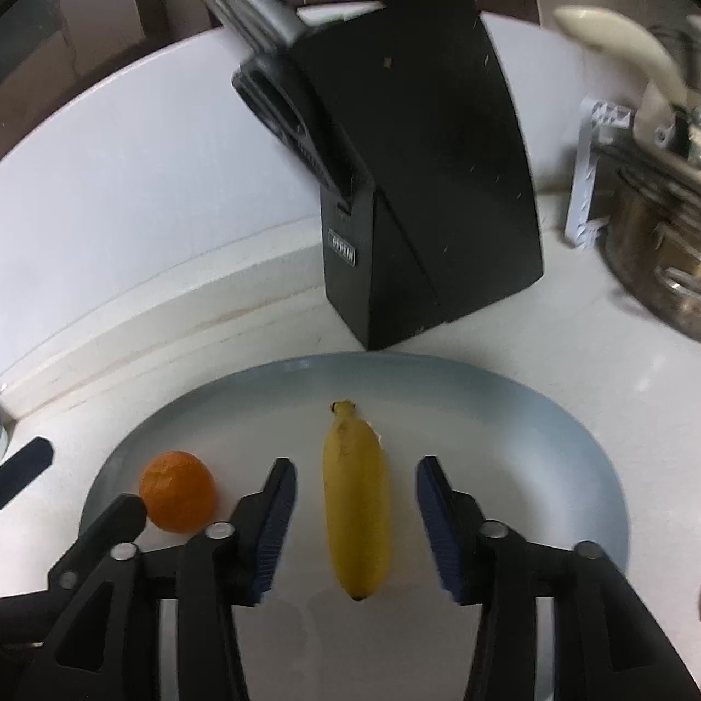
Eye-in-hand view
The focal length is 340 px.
### Find the true width of the banana @ 356,510. Report lengths in centimetres. Roughly is fine.
~3 centimetres

### How far into the scene is the grey plate @ 559,439, counting from the camera, in centimetres? Roughly is fine.
~15 centimetres

### How far is the banana @ 356,510 located from the grey plate @ 559,439, in centimetres? Roughly is fine.
~11 centimetres

### How far does the camera sit from the banana @ 356,510, in centimetres? Roughly is fine.
~14 centimetres

### i need the depth for the black knife block @ 433,192
Report lengths in centimetres. Roughly is fine.
~16 centimetres

